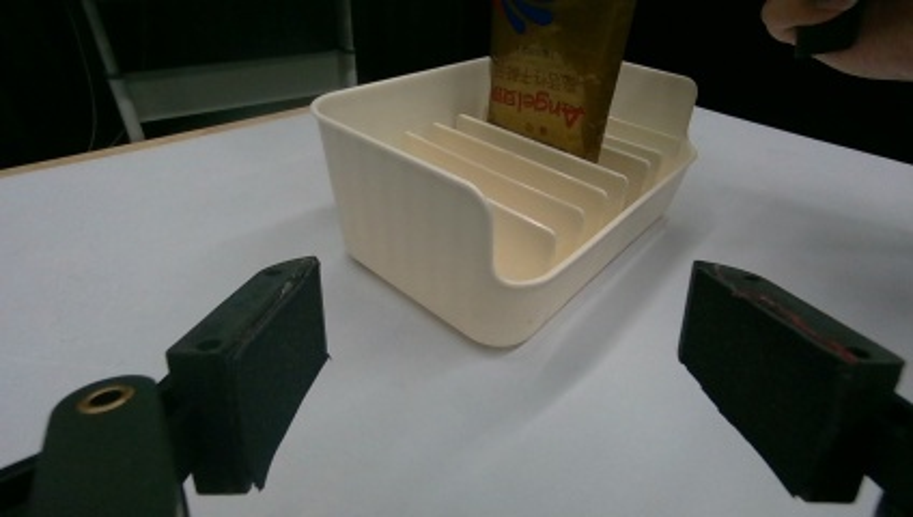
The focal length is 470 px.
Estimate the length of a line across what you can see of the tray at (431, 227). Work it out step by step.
Actual size: about 22.9 cm
Opposite edges: (345, 236), (694, 158)
Size in pixels = sqrt((694 - 345)^2 + (236 - 158)^2) = 358 px
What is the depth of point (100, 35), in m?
1.282
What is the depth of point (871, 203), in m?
0.395
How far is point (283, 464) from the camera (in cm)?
18.1
